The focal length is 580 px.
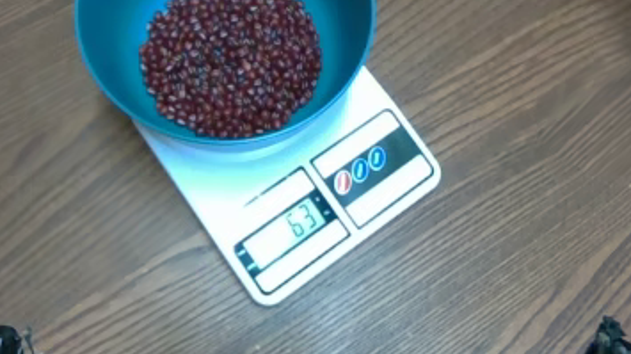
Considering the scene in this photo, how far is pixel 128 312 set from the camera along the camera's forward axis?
1.208 feet

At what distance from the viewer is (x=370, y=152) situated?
389mm

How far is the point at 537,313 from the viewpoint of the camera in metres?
0.387

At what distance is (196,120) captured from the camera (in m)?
0.356

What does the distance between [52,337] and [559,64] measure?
405mm

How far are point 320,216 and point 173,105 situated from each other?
0.117 metres

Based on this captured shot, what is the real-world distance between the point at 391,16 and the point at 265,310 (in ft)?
0.778

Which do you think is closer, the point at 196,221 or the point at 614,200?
the point at 196,221

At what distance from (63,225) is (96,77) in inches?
5.02

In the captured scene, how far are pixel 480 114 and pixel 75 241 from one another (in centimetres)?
29.6

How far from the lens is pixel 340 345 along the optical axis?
14.66 inches

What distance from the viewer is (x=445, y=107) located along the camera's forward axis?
0.423 meters

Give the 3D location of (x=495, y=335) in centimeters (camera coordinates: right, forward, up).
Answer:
(11.7, 38.2, -10.3)

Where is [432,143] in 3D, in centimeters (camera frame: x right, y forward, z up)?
(8.4, 41.5, 2.4)

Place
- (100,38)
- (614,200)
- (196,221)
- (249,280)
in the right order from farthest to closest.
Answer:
(614,200), (196,221), (249,280), (100,38)

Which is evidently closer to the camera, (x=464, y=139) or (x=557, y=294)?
(x=557, y=294)

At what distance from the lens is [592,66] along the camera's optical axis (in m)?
0.442

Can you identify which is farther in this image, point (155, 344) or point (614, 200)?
point (614, 200)

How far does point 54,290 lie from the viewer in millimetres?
368

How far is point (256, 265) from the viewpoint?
36.5 centimetres

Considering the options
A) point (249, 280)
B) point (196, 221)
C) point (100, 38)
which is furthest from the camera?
point (196, 221)

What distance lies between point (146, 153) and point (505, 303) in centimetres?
26.3

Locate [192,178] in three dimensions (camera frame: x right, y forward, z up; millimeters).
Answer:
(-79, 373, -1)
